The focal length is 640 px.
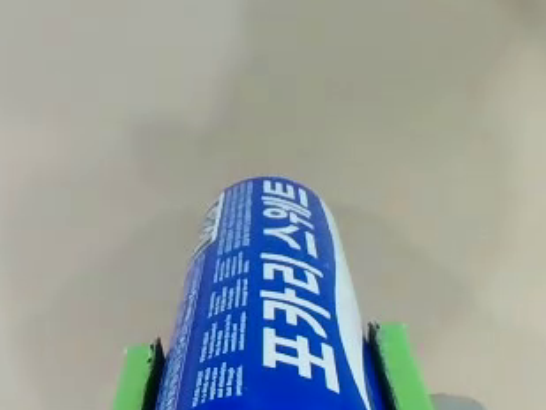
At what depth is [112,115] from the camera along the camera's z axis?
0.259 meters

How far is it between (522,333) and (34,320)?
24.2 cm

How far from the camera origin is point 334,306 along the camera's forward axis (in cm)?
13.4

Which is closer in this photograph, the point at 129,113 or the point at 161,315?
the point at 129,113

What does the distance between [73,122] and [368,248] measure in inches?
5.50

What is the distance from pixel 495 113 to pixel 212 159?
0.122m

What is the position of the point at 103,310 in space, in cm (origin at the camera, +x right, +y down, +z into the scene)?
(-8.0, 5.0, 29.3)

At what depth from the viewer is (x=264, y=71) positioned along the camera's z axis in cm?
25.2

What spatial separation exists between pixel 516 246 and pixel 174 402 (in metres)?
0.216

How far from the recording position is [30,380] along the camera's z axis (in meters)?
0.309

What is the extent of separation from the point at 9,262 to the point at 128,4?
0.134 m

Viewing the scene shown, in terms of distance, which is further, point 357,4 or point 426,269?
point 426,269

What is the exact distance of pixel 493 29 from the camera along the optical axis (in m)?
0.245

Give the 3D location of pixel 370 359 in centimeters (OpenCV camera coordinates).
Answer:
(2.1, 3.3, 13.2)

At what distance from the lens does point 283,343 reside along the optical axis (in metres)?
0.115

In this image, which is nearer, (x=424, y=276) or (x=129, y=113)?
(x=129, y=113)

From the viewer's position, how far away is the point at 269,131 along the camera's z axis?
261 millimetres

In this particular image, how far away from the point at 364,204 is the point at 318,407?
17.8 centimetres

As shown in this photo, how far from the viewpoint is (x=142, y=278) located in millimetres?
287

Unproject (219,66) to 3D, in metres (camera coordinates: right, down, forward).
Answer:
(-0.021, -0.056, 0.252)

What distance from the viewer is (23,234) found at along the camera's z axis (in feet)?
0.915
